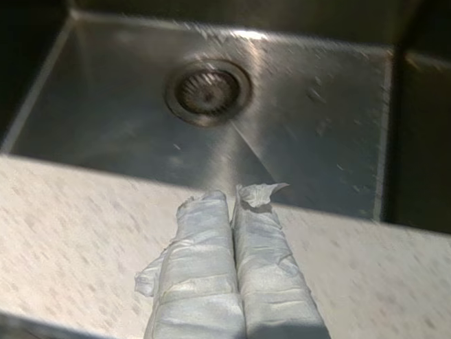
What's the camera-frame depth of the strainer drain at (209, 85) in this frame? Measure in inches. Its depth is about 23.8 in.
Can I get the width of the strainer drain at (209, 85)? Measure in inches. Somewhere near 4.5 in.
